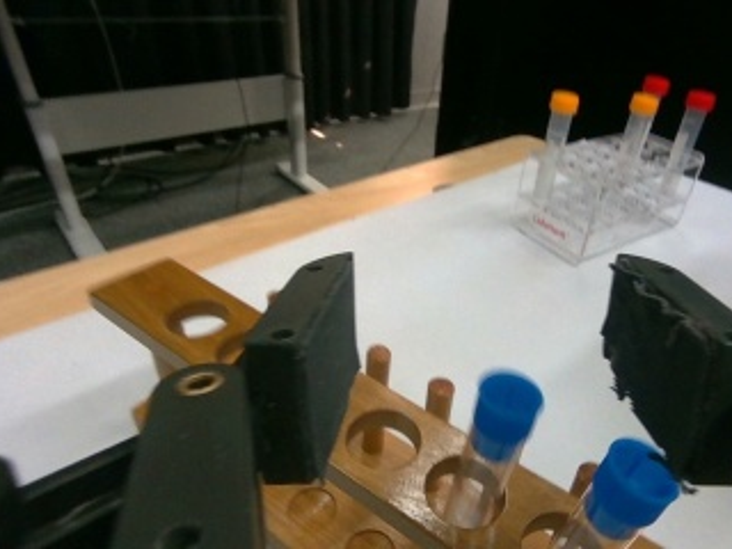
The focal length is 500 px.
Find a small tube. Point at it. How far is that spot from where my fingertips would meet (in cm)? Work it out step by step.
Where the fingertips would meet: at (479, 308), depth ≈ 11.4 cm
Small tube: at (508, 394), depth ≈ 12.3 cm
Forward = object depth − fingertip depth = 12.3 − 11.4 = 0.9 cm
Right of the fingertips ≈ 0.8 cm
Down from the fingertips ≈ 2.2 cm
Distance = √(forward² + right² + down²) = √(0.9² + 0.8² + 2.2²) = 2.5 cm
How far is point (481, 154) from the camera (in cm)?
66.6
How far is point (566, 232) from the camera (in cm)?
41.4
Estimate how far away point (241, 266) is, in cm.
36.9
